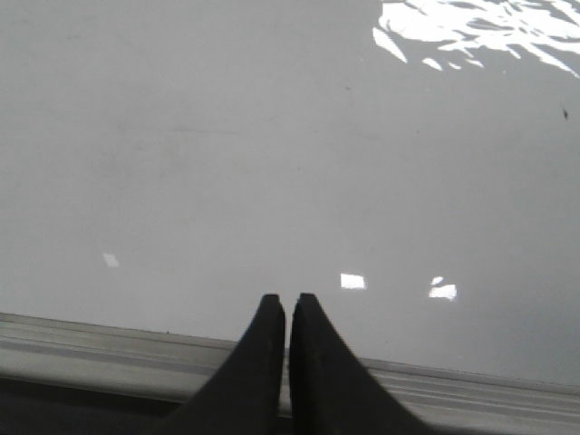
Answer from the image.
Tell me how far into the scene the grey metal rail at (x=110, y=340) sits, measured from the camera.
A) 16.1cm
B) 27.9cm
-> A)
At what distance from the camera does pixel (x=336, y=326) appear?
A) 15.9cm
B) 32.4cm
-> A)
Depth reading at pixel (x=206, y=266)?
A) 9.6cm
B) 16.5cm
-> B)
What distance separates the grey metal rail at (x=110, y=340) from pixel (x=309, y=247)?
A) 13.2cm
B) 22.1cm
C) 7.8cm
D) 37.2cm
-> C)
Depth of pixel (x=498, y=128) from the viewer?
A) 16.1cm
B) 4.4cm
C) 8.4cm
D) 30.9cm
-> A)
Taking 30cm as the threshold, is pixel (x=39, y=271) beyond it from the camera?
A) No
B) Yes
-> A)
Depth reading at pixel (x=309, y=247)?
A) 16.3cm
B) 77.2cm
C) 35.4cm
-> A)
